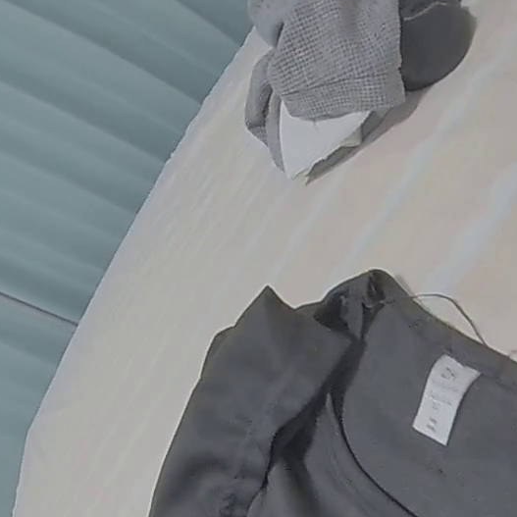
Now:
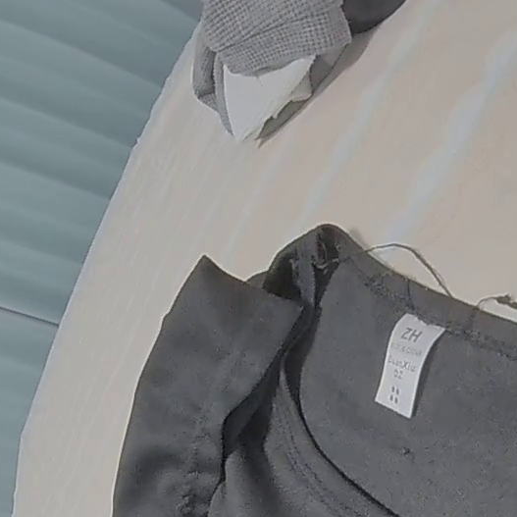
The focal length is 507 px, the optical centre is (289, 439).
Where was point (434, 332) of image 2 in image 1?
[469, 373]
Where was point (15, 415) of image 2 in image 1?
[22, 410]
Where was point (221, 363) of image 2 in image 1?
[274, 382]
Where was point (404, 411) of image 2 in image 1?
[440, 438]
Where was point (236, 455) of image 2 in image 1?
[280, 465]
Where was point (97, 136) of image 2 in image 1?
[124, 144]
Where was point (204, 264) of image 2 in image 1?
[267, 293]
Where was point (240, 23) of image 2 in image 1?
[307, 73]
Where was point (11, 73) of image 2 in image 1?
[51, 75]
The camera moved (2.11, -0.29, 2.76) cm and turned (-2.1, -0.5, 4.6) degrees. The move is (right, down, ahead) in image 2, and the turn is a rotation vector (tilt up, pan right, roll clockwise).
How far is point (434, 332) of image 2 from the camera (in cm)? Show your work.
Match in image 1: (469, 373)
Lens distortion: too large to triangulate
Depth by eye ≈ 15.4 cm
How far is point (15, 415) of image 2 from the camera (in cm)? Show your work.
Match in image 1: (22, 410)
Lens distortion: too large to triangulate
Depth by eye ≈ 166.4 cm
